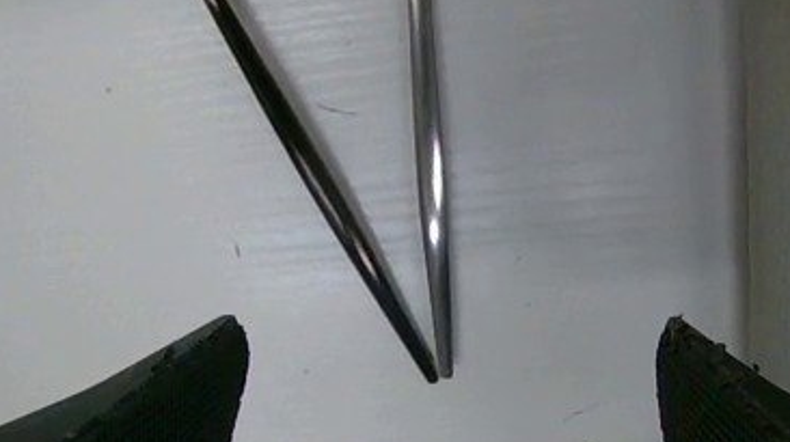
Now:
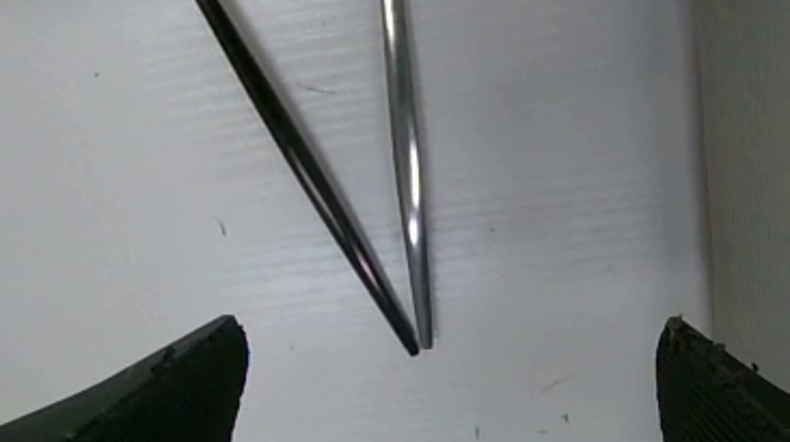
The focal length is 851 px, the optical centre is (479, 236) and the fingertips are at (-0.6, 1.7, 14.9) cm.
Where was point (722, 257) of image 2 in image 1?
[758, 267]
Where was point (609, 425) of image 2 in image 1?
out of view
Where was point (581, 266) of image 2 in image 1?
[610, 281]
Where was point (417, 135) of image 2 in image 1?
[443, 160]
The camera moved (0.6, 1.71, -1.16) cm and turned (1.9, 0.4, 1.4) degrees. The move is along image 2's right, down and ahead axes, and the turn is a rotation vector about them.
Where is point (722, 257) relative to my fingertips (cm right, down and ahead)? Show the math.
Same point in image 1: (758, 267)
Lens distortion: small
Corrected for the turn = (758, 267) rotated by (-1.9, -0.4, -1.4) degrees = (753, 288)
Parallax in x = 753 − 722 = 31 px
Pixels from centre = 753 − 479 = 274 px
Depth = (focal length × move right − pixels from centre × move ahead) / parallax = (851 × 0.6 − 274 × (-1.16)) / 31 = (510.6 − (-317.84)) / 31 = 828.44 / 31 = 26.7 cm
Right of the camera = (x − centre x) × depth / focal length = (722 − 479) × 26.7 / 851 = 7.6 cm
Down from the camera = (y − centre y) × depth / focal length = (257 − 236) × 26.7 / 851 = 0.7 cm
From the fingertips = (right, down, depth) − fingertips = (7.6, 0.7, 26.7) − (-0.6, 1.7, 14.9) = (8.2, -1.0, 11.8) cm
Between the fingers? no
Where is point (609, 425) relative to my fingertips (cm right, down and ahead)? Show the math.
Same point in image 1: out of view, so can't triangulate
Estimated depth ≈ 30.3 cm
Right of the camera = (x − centre x) × depth / focal length = (609 − 479) × 30.3 / 851 = 4.6 cm
Down from the camera = (y − centre y) × depth / focal length = (425 − 236) × 30.3 / 851 = 6.7 cm
From the fingertips = (right, down, depth) − fingertips = (4.6, 6.7, 30.3) − (-0.6, 1.7, 14.9) = (5.2, 5.0, 15.4) cm
Between the fingers? no
